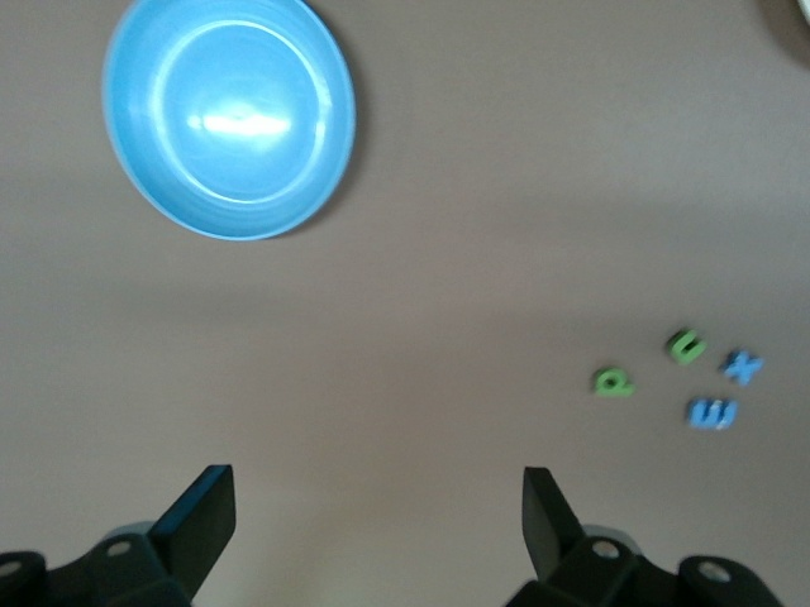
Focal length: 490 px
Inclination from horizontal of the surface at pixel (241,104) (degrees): 0
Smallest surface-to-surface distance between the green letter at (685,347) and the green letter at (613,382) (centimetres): 4.0
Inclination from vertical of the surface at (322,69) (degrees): 67
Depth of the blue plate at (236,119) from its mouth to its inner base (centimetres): 1.9
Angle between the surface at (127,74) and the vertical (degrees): 62
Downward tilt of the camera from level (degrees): 74
